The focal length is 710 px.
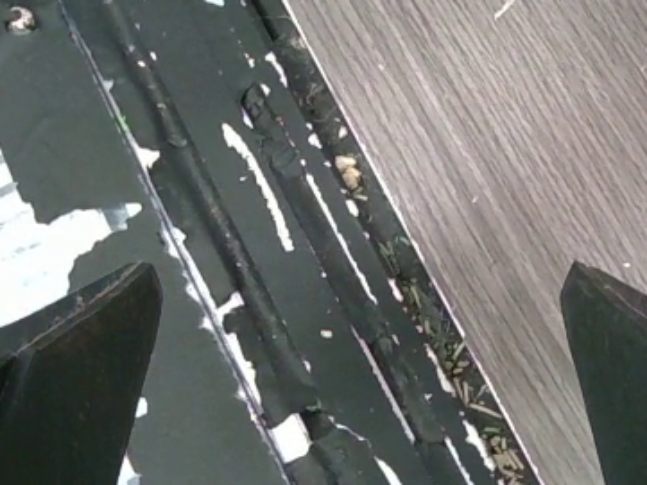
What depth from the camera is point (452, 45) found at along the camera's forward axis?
23.7 centimetres

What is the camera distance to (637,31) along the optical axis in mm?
227

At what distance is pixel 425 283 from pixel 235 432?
0.078 metres

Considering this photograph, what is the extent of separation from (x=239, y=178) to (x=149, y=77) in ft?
0.163

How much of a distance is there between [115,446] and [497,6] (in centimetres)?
18.5

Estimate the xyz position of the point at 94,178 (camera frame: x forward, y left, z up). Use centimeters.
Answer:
(24.8, 7.9, 2.3)

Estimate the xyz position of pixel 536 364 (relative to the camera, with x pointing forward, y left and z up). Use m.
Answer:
(0.223, -0.068, -0.039)

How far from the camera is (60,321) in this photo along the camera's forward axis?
0.113 m

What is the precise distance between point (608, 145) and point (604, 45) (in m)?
0.035

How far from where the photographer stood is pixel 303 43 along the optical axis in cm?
24.6

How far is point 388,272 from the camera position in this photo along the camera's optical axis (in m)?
0.234

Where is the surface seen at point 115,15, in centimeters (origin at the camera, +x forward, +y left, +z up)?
(25.4, 7.5, 8.2)

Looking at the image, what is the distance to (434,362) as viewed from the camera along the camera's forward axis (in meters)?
0.229

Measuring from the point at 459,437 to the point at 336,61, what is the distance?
132 millimetres

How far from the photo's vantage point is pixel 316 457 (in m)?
0.230

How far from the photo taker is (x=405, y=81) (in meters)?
0.238

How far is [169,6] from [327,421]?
15.5cm

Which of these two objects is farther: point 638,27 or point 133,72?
point 133,72

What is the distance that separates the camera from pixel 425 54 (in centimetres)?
23.8
